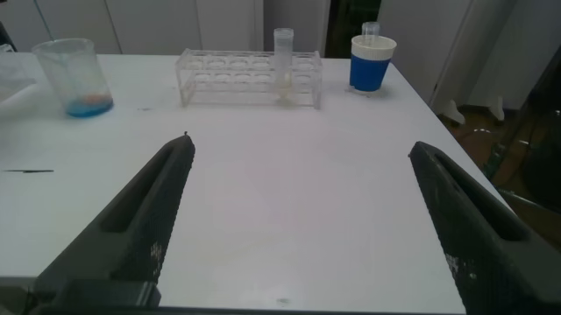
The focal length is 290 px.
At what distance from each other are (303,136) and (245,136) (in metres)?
0.086

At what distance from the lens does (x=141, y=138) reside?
41.7 centimetres

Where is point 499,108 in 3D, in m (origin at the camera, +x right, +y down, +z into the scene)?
(1.393, -0.326, 1.775)

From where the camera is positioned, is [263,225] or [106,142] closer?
[263,225]

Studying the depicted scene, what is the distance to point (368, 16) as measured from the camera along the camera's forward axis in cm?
239.7

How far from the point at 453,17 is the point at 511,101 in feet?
2.777

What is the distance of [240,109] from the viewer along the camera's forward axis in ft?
1.584

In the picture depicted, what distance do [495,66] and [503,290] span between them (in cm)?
214.4

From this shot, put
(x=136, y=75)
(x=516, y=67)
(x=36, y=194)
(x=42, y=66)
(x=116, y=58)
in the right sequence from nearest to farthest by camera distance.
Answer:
(x=36, y=194)
(x=42, y=66)
(x=136, y=75)
(x=116, y=58)
(x=516, y=67)

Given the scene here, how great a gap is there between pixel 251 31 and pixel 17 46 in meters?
1.079

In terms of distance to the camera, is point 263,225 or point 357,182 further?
point 357,182

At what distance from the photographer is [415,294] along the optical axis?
24.7cm

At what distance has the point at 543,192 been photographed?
125.2cm

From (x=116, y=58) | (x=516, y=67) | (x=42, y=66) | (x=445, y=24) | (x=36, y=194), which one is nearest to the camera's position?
(x=36, y=194)

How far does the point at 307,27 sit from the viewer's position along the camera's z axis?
1194mm

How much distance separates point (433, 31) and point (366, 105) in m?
1.236

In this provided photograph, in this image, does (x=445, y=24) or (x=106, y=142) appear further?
(x=445, y=24)

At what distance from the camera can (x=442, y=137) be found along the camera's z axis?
1.415 feet

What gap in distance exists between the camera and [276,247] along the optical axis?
28.1cm

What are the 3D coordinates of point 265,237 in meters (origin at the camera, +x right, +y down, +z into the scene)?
(-0.013, 0.078, 0.290)

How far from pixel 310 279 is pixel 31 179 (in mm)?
355

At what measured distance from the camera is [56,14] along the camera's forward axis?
123.3 cm

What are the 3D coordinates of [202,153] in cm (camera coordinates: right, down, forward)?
(-10.3, -1.0, 39.1)
